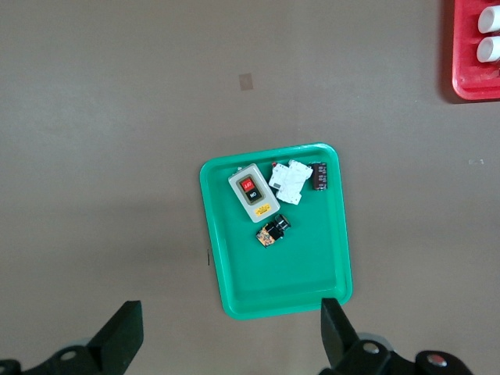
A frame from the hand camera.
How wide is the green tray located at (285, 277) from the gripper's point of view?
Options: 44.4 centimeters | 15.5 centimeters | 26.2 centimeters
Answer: 26.2 centimeters
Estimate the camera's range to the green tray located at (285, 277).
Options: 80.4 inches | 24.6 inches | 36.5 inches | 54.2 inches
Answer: 24.6 inches
